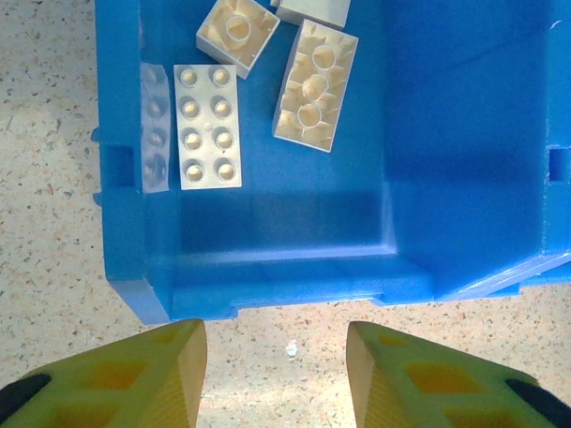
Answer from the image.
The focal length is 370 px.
Teleop question: on the wrist feed, do I drive up or down to aim at the white lego at [234, 34]?
(a) down (b) up
(b) up
gripper to the white lego at [234, 34]: go left or go right?
(a) left (b) right
(a) left
What's the along-axis gap between the gripper tips and the white lego at [234, 34]?
(a) 5.4 inches (b) 3.5 inches
(a) 5.4 inches
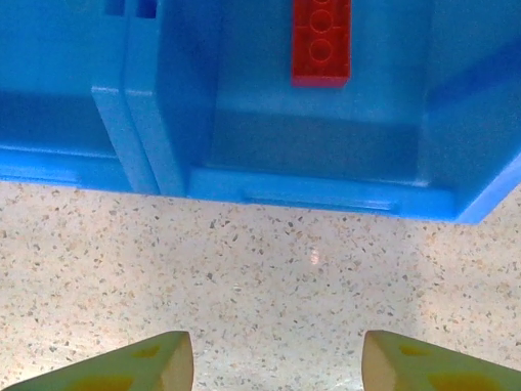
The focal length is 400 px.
Teleop question: on the wrist feed, do I drive up or down to aim at the translucent blue plastic three-compartment tray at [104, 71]?
(a) up (b) down
(a) up
gripper to the translucent blue plastic three-compartment tray: go left or go right?
(a) right (b) left
(b) left
What's the along-axis gap between the gripper tips and the translucent blue plastic three-compartment tray?
(a) 1.4 inches (b) 2.8 inches
(b) 2.8 inches
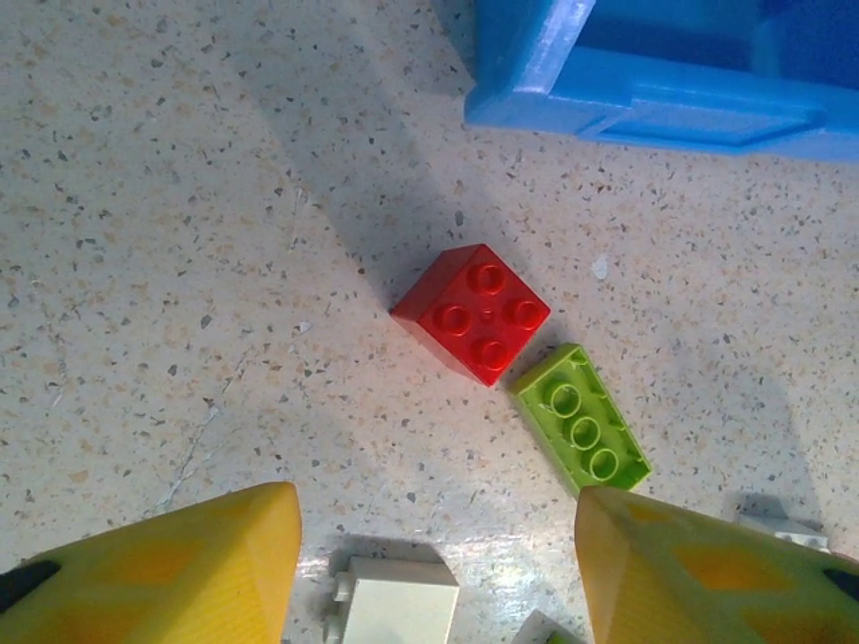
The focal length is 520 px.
gripper to the green lego at [580, 428]: go left or go right?
(a) right (b) left
(a) right
What's the along-axis gap between the gripper tips and the green lego at [580, 428]?
(a) 7.9 inches (b) 3.8 inches
(b) 3.8 inches
